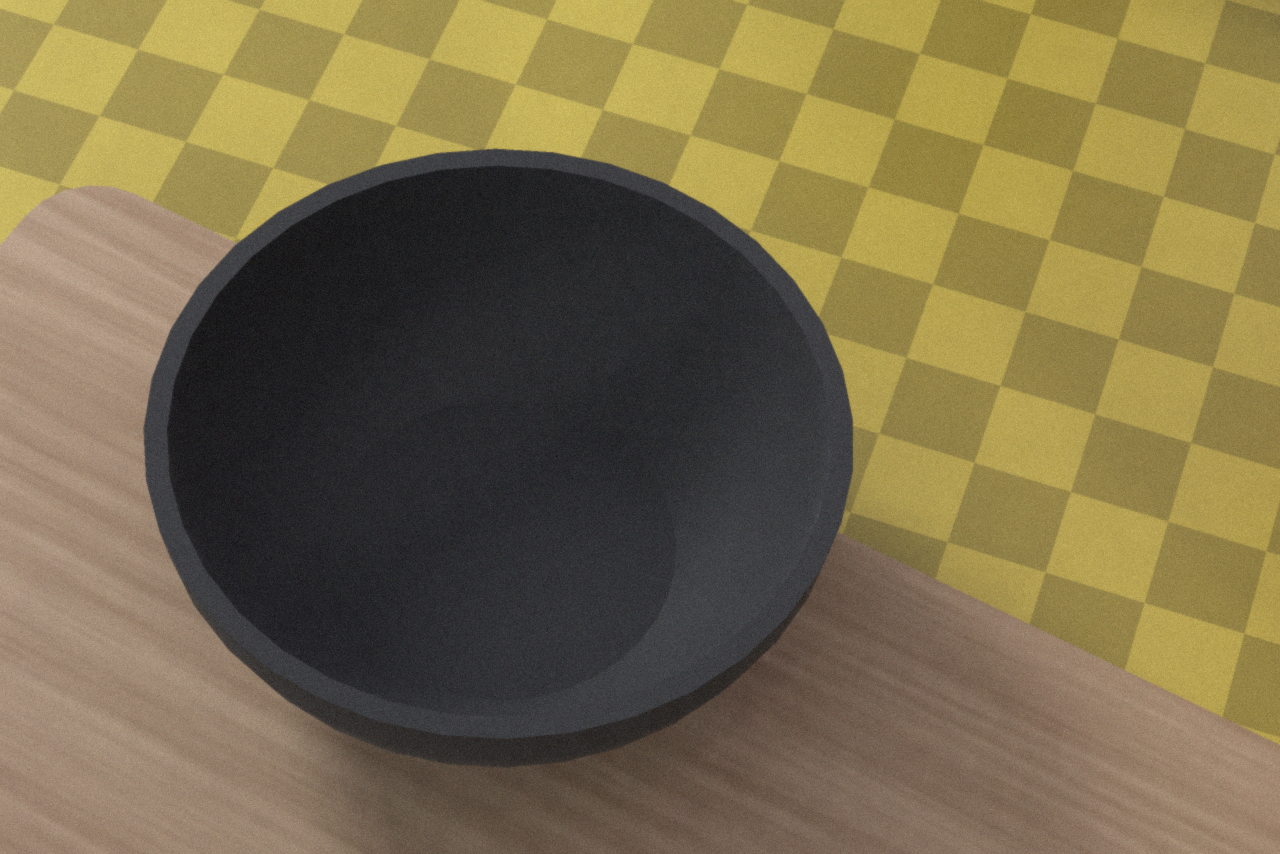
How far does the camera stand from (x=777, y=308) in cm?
41.2

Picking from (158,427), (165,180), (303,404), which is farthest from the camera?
(165,180)

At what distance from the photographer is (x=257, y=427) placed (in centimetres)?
41.9

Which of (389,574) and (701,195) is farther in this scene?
(701,195)

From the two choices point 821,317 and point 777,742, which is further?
point 821,317

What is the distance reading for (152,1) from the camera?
0.480m

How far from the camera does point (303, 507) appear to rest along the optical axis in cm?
42.1

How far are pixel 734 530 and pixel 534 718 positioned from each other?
2.19 inches

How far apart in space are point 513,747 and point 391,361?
7.8 centimetres

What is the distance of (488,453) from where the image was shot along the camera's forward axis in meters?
0.430

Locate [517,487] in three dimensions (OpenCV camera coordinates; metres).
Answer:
(-0.017, 0.008, 0.427)

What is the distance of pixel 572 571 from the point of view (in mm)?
420

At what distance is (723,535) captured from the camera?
419 millimetres

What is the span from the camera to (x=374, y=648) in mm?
412

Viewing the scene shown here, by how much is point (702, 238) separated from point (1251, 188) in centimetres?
9.9

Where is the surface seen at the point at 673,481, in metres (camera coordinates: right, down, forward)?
(0.005, 0.008, 0.427)
